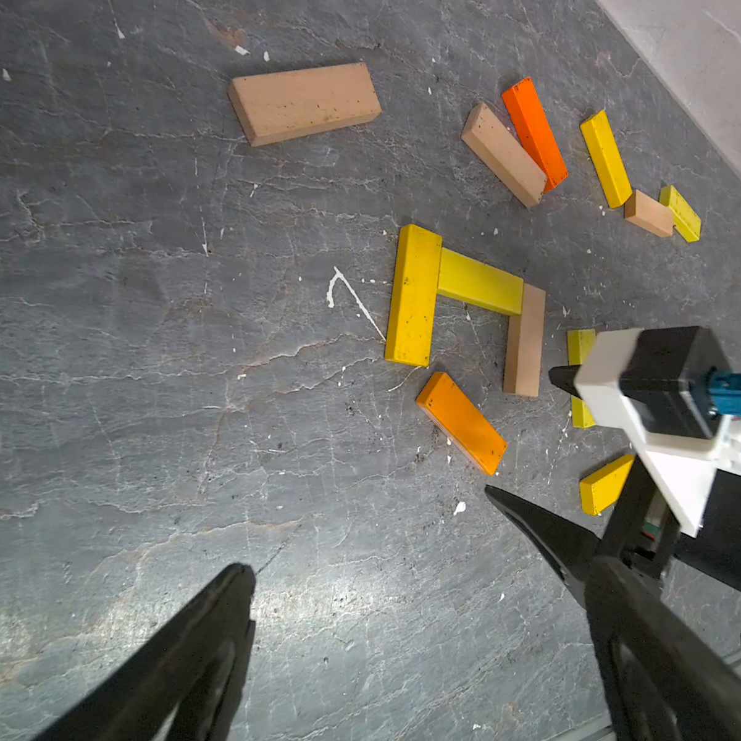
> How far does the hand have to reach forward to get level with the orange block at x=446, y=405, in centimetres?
19.2
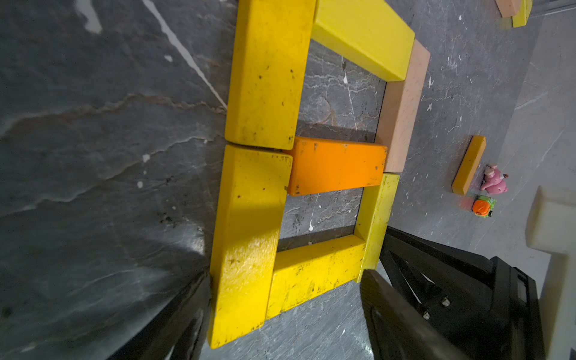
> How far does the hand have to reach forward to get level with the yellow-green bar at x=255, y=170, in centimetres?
1.5
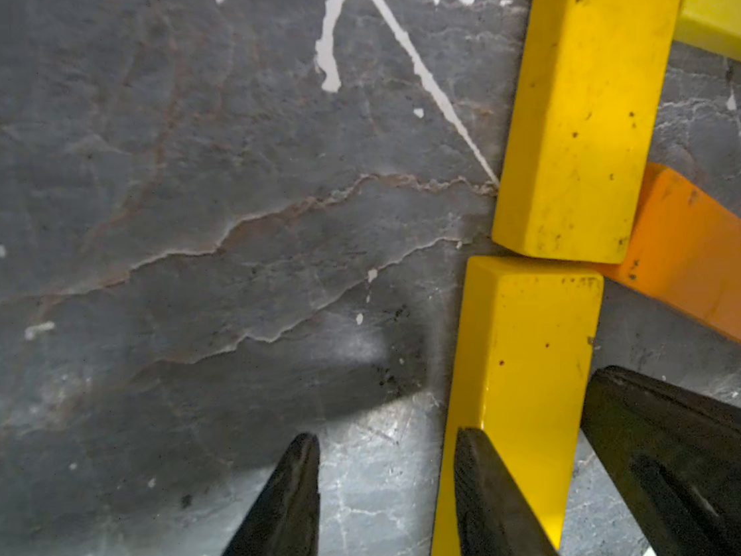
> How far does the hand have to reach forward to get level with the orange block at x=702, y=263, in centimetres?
3.4
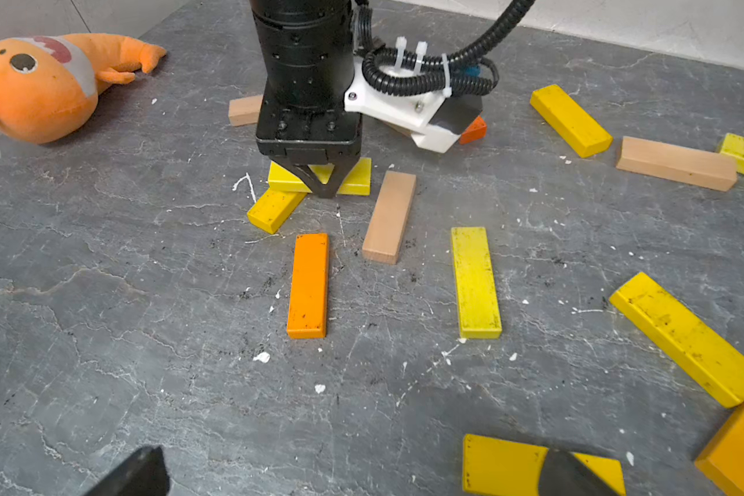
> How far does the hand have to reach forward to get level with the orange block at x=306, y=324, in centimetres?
18.0
